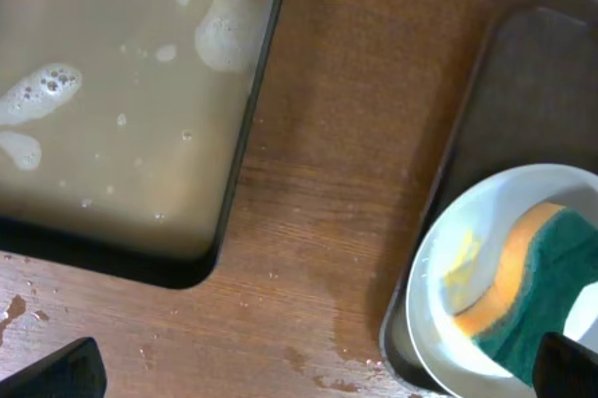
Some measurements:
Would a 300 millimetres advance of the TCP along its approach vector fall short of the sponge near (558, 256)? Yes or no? no
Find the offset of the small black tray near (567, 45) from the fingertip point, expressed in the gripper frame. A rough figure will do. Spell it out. one hundred seventy-two millimetres right, forty millimetres up and two hundred fifty-two millimetres forward
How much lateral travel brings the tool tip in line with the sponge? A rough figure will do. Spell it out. one hundred sixty-one millimetres right
